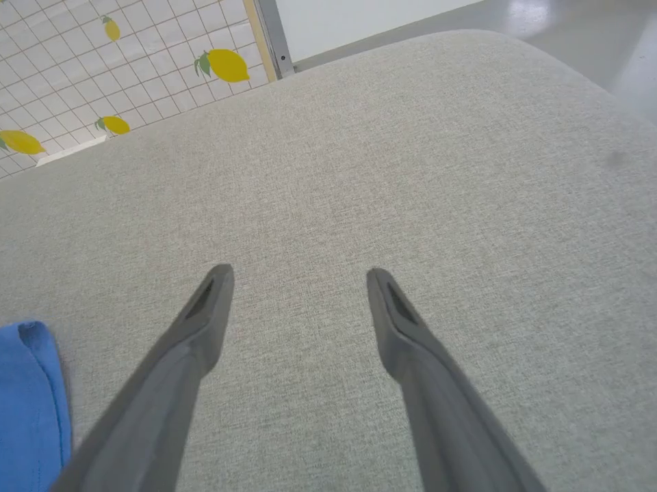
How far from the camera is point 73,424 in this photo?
178mm

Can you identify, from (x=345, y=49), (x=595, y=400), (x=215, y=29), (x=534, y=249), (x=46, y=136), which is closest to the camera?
(x=595, y=400)

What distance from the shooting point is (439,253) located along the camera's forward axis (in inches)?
8.27

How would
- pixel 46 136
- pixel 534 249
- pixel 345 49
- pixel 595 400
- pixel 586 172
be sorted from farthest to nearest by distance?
1. pixel 345 49
2. pixel 46 136
3. pixel 586 172
4. pixel 534 249
5. pixel 595 400

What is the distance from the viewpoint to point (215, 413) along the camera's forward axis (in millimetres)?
172

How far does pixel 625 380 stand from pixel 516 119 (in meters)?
0.19

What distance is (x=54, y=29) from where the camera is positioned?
62.2 cm

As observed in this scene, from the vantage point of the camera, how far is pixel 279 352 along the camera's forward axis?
0.611 ft

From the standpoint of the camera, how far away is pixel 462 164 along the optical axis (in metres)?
0.25

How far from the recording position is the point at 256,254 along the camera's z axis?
224 millimetres

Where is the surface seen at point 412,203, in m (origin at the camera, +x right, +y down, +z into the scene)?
(0.056, -0.028, 0.234)

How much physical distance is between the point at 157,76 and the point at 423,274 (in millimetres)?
824

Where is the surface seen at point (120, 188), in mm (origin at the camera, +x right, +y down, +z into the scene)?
(-191, -53, 292)

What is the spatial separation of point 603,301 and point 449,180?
0.11 meters

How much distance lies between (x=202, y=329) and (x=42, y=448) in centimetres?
18.6

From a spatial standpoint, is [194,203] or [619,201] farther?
[194,203]

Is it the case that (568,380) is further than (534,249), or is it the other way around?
(534,249)

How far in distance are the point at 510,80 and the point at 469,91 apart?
0.04 metres

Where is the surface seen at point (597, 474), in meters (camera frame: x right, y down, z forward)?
(0.112, 0.095, 0.148)

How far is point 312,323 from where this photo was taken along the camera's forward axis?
19.3 centimetres

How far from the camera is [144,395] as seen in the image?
62 mm

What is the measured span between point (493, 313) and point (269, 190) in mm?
168

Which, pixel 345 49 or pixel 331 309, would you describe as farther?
pixel 345 49
